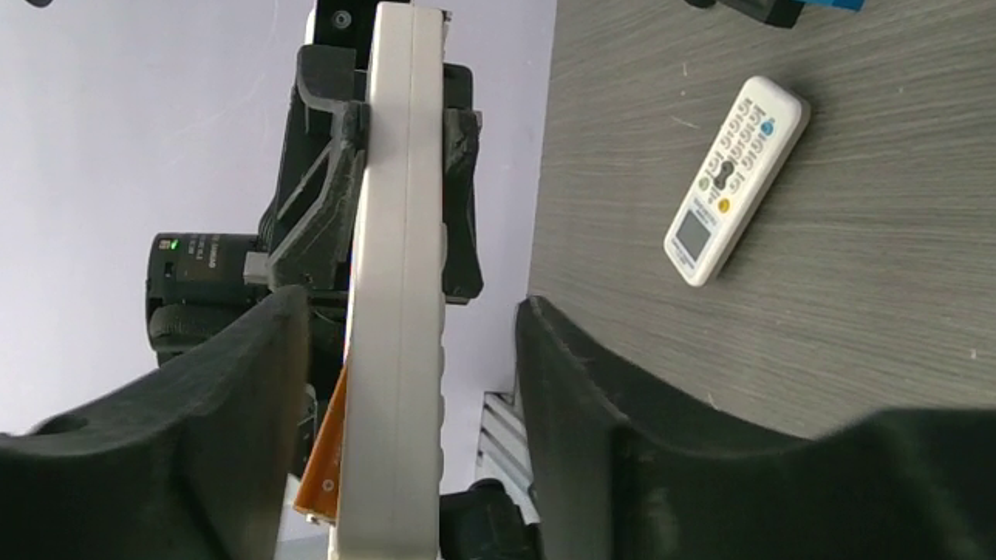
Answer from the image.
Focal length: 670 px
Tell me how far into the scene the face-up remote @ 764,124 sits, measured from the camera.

37.8 centimetres

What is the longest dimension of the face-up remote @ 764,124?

12.8 centimetres

